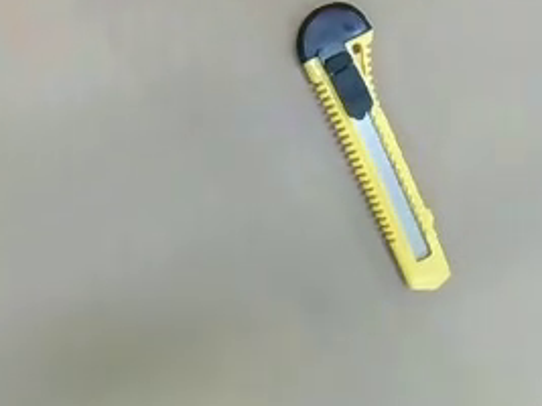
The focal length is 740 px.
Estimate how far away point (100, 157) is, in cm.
33.8
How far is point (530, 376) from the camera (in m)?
0.370
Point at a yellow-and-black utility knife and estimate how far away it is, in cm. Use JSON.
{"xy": [335, 39], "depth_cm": 32.0}
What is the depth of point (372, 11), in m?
0.329
